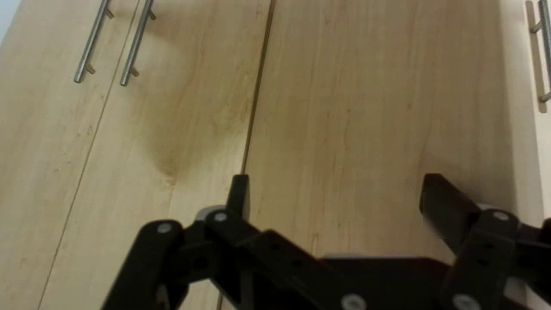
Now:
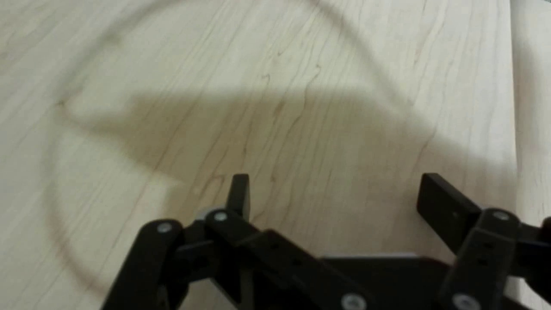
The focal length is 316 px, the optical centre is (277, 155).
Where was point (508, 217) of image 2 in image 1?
on the gripper
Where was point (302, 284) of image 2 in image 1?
on the gripper
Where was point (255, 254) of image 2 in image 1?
on the gripper
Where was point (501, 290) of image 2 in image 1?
on the gripper
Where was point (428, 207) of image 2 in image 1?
on the gripper
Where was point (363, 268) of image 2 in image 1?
on the gripper
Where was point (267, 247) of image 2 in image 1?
on the gripper
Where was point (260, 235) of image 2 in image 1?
on the gripper
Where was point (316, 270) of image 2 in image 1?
on the gripper
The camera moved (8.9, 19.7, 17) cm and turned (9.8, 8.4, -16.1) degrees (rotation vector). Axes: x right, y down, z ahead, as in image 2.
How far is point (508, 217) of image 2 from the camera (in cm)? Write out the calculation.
Same point in image 1: it moves with the camera, so can't triangulate
Estimated depth ≈ 11.5 cm
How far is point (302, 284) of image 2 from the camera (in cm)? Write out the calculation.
Same point in image 1: it moves with the camera, so can't triangulate
Estimated depth ≈ 7.6 cm
